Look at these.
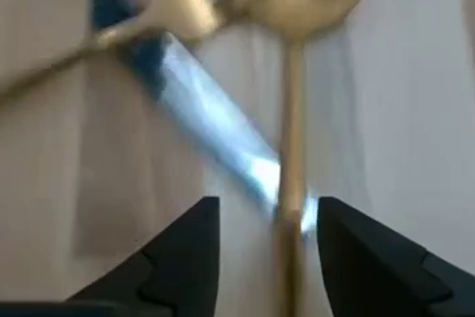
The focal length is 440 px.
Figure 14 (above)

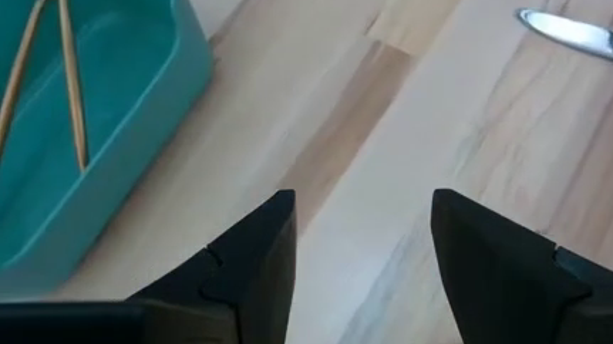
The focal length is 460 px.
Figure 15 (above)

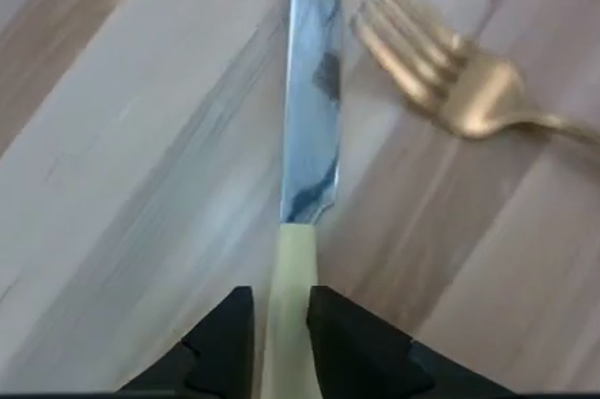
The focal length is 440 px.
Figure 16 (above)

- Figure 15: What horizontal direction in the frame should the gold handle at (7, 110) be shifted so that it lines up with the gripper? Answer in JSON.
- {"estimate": "right"}
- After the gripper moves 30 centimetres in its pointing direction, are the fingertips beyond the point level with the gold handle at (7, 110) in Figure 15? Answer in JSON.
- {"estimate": true}
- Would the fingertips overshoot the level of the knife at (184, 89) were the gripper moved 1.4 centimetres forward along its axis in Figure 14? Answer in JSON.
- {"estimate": false}
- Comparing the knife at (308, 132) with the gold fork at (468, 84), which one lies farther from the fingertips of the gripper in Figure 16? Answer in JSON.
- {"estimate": "gold fork"}
